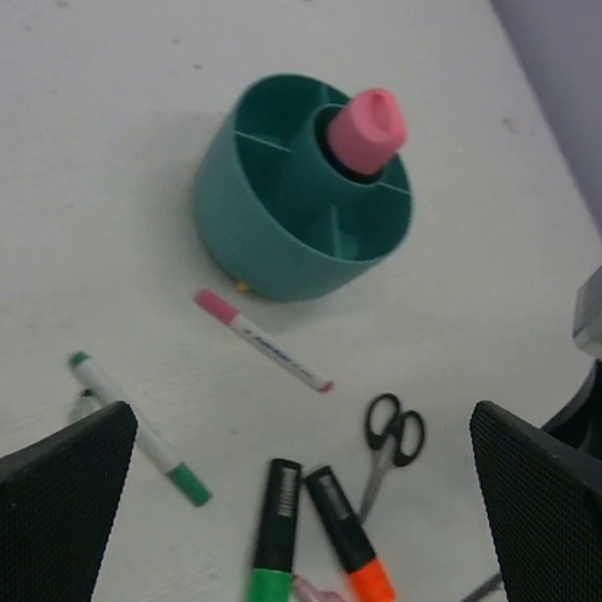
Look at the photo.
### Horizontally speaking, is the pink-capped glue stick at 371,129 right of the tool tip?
Yes

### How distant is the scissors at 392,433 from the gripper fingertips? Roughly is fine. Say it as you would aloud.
Thirty-two centimetres

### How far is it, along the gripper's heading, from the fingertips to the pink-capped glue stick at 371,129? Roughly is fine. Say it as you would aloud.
Twenty-four centimetres

